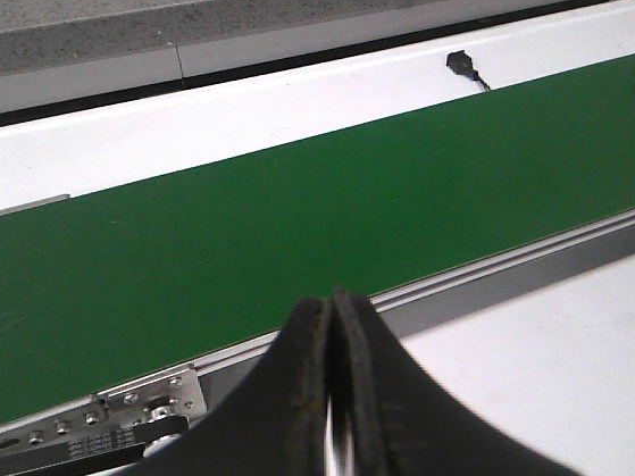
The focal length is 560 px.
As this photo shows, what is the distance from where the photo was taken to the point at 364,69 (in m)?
0.599

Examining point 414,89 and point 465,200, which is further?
point 414,89

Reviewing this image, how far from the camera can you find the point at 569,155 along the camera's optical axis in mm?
418

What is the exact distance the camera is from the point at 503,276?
39.2 cm

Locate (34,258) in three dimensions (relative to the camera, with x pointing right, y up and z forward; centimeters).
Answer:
(-18.1, -1.3, 36.5)

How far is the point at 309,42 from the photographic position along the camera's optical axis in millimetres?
588

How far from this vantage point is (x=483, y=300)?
0.410 metres

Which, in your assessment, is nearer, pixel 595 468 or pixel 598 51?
pixel 595 468

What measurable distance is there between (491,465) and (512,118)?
0.421 m

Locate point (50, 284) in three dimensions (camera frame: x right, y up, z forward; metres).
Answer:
(-0.165, -0.028, 0.353)

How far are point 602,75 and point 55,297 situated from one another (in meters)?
0.462

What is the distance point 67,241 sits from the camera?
0.373m

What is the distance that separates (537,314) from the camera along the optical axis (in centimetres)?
41.6

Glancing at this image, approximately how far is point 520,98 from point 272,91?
9.84 inches

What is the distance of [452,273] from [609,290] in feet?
0.502

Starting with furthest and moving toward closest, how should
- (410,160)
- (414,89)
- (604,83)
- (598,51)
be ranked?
(598,51), (414,89), (604,83), (410,160)

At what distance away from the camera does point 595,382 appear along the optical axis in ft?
1.262

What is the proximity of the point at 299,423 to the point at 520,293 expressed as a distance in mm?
384

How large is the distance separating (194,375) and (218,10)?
348 mm

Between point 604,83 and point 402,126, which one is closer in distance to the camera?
point 402,126

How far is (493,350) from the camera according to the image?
39.9 cm

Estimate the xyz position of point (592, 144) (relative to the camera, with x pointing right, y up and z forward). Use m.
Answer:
(0.211, 0.072, 0.424)

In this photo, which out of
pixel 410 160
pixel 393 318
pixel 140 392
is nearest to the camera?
pixel 140 392
